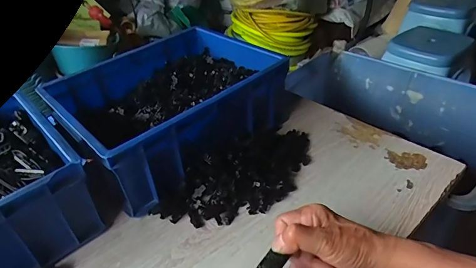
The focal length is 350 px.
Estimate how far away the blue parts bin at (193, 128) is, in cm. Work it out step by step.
Endpoints: (111, 171), (284, 56)
Real span ≈ 36.5 cm
Span in pixels = √((284 − 111)² + (171 − 56)²) = 208 px
Distance = focal length × real span / span in pixels = 350 × 36.5 / 208 = 61.4 cm
